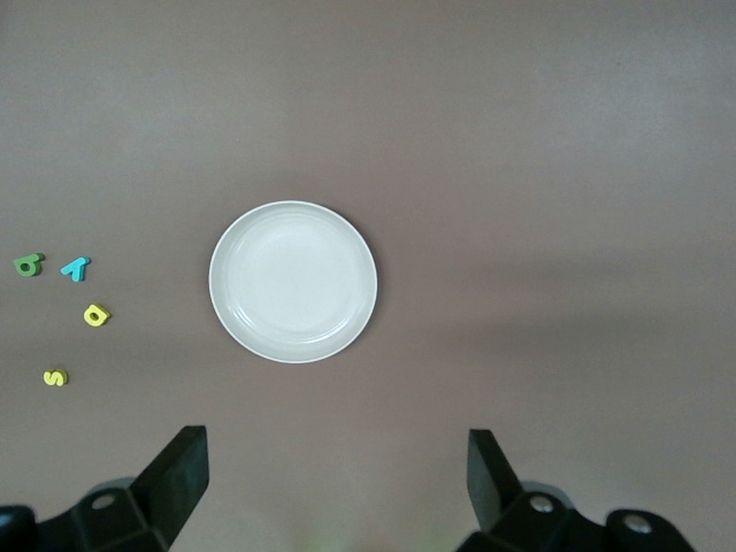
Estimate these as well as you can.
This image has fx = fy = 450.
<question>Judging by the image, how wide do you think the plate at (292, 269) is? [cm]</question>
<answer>roughly 19.7cm</answer>
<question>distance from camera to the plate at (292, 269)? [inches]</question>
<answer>roughly 21.3in</answer>
